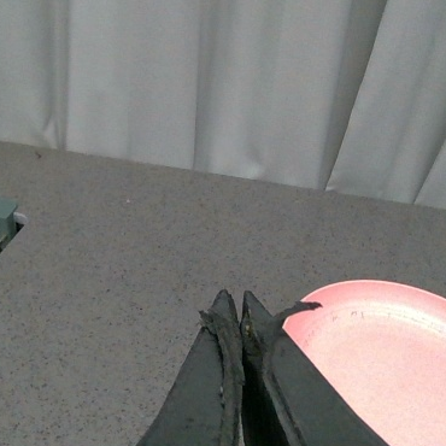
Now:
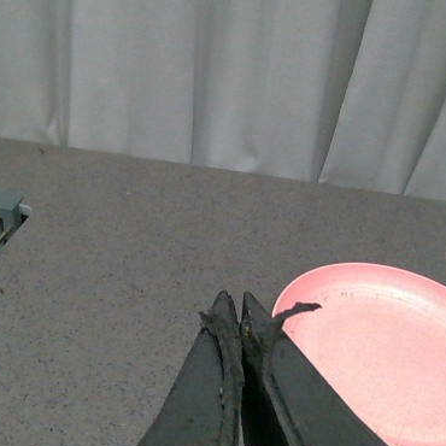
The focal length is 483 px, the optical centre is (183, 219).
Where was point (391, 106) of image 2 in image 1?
[403, 112]
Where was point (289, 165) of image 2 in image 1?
[296, 172]
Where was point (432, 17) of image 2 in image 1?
out of view
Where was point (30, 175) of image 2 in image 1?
[26, 181]
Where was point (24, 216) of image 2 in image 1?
[19, 225]
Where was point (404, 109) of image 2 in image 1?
[417, 115]
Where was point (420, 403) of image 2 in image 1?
[436, 436]
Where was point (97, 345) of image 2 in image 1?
[92, 368]
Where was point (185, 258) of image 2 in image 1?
[186, 272]
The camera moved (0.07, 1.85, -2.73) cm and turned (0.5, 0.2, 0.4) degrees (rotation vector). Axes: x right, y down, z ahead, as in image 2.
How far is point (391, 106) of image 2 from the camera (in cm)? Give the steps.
Match in image 1: (403, 112)
Lens distortion: small
Corrected for the turn = (403, 112) rotated by (-0.5, -0.2, -0.4) degrees = (400, 115)
Shift in x = 400 - 391 = 9 px, too small to triangulate
Depth by eye: about 64.7 cm
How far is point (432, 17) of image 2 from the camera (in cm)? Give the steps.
Match in image 1: out of view, so can't triangulate
Depth by eye: about 58.6 cm
